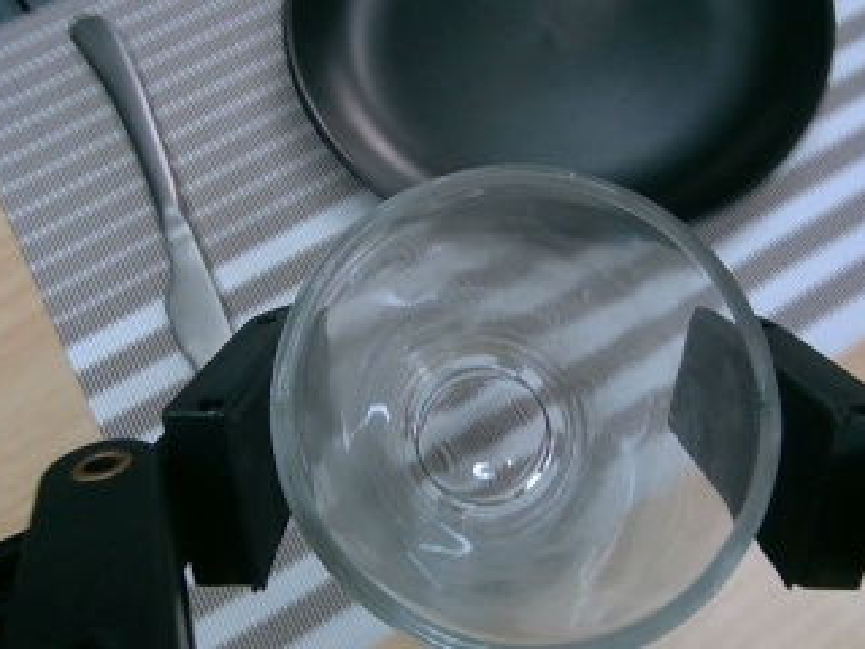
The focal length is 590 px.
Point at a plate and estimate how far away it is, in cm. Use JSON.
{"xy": [582, 82], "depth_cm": 23.7}
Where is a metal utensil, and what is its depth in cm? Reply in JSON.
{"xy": [163, 204], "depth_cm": 23.2}
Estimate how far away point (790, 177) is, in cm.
23.3
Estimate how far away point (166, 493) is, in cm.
6.5
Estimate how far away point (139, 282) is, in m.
0.227
